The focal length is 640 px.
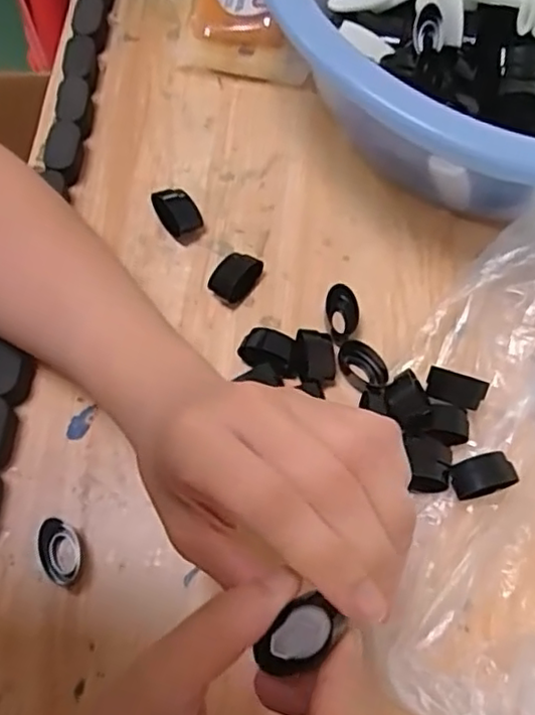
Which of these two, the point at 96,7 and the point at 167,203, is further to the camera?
the point at 96,7

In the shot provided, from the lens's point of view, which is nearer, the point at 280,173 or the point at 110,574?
the point at 110,574

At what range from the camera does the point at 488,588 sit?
31.9 centimetres

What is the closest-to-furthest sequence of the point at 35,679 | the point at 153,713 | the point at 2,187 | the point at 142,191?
the point at 153,713 < the point at 35,679 < the point at 2,187 < the point at 142,191

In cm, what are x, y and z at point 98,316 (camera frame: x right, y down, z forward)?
(-7.6, -1.8, 29.5)

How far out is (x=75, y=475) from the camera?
1.149ft

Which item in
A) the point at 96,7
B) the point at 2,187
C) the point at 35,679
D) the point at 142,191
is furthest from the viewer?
the point at 96,7

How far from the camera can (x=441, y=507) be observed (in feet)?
1.105

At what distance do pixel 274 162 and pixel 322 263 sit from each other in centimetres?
8.0

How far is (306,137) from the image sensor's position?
464mm

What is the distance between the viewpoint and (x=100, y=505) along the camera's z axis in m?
0.342

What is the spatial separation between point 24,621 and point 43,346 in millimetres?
137

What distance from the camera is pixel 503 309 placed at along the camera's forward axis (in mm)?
384

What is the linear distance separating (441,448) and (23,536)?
22.7cm

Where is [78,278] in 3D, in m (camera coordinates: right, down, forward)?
(-0.087, -0.036, 0.309)

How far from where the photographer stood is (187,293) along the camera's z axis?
16.15 inches

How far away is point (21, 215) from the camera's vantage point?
33.3 cm

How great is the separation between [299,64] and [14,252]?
245 millimetres

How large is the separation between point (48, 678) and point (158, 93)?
384 mm

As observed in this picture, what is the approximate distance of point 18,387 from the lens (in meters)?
0.356

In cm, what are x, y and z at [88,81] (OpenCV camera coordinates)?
(-11.8, -18.3, 45.6)

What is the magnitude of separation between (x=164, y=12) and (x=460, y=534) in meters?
0.429

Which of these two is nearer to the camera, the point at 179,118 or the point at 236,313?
the point at 236,313
